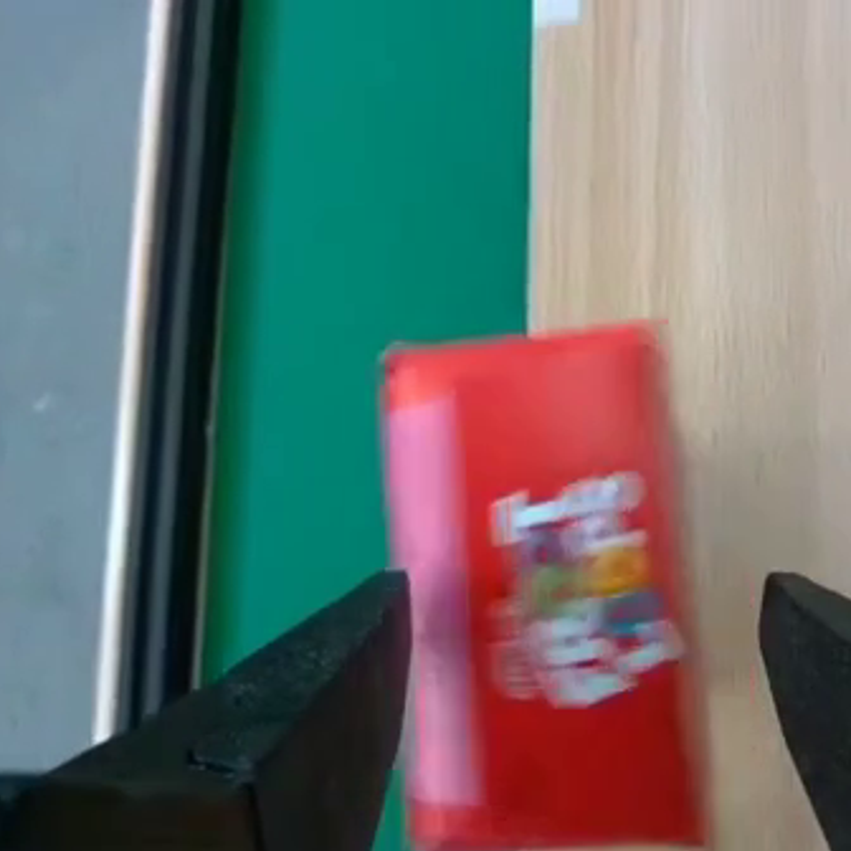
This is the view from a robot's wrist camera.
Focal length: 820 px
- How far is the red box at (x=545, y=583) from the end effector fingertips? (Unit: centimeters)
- 0.8 cm
